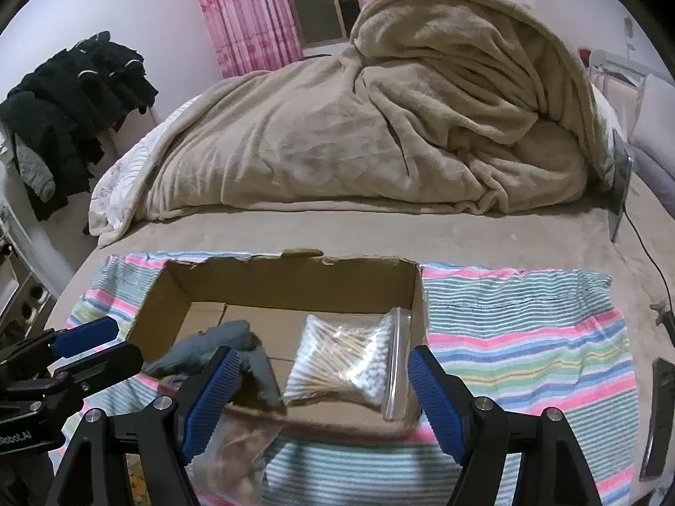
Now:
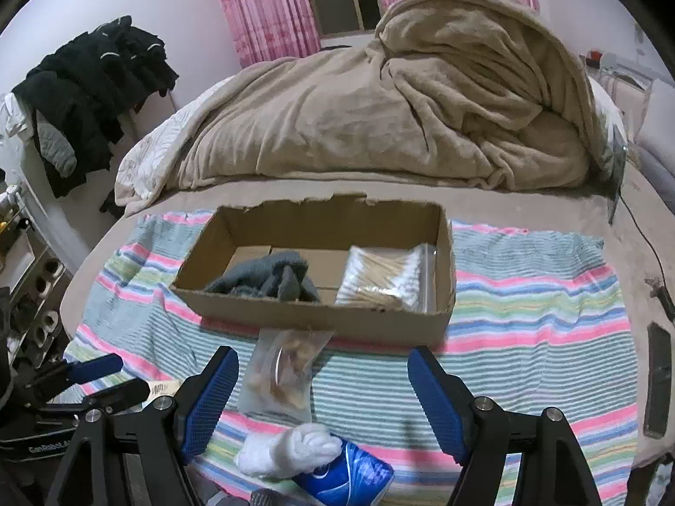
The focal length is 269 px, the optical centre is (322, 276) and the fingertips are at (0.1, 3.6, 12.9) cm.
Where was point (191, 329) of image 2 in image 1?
[148, 394]
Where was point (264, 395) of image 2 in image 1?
[211, 484]
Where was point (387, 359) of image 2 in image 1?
[349, 450]
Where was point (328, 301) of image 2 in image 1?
[281, 385]
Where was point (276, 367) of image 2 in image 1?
[222, 459]
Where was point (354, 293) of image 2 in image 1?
[308, 377]
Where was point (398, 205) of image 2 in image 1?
[363, 264]
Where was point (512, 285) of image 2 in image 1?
[504, 345]
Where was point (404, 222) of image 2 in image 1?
[372, 283]
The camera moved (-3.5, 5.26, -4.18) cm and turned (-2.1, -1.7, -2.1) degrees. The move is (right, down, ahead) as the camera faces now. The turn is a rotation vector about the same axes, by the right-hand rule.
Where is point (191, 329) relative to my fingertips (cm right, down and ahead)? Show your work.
Match in image 1: (148, 394)
Lens distortion: too large to triangulate
Estimated depth: about 27.7 cm
Right of the camera: about -15.0 cm
Down from the camera: about 6.1 cm
Offset = (right, down, depth) - fingertips = (-15.0, 6.1, 27.7) - (0.1, 3.6, 12.9) = (-15.1, 2.5, 14.8) cm
If I closed now, would that point be between the fingertips? no
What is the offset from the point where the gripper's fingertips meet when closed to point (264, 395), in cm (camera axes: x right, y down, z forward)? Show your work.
Match in image 1: (211, 484)
Lens distortion: too large to triangulate
Estimated depth: about 18.5 cm
Right of the camera: about -4.4 cm
Down from the camera: about 8.9 cm
Offset = (right, down, depth) - fingertips = (-4.4, 8.9, 18.5) - (0.1, 3.6, 12.9) = (-4.5, 5.3, 5.6) cm
If I closed now, would that point be between the fingertips? no
